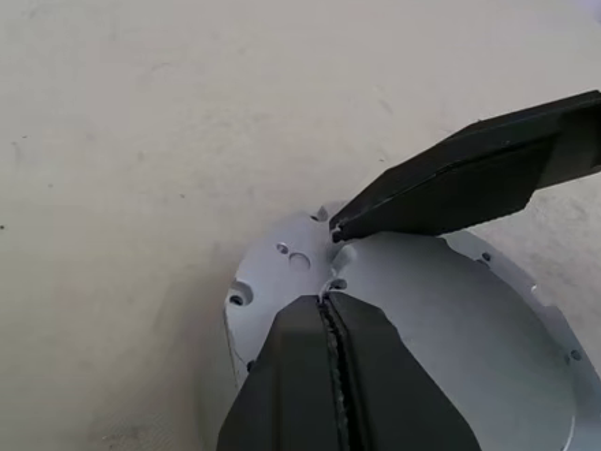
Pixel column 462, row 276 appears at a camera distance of 5.4 inches.
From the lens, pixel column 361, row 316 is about 3.3 inches away.
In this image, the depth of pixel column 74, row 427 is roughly 4.2 inches.
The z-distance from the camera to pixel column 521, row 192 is 5.3 inches.
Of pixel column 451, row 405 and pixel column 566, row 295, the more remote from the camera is pixel column 566, row 295.
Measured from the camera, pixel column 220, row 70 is 8.8 inches away.
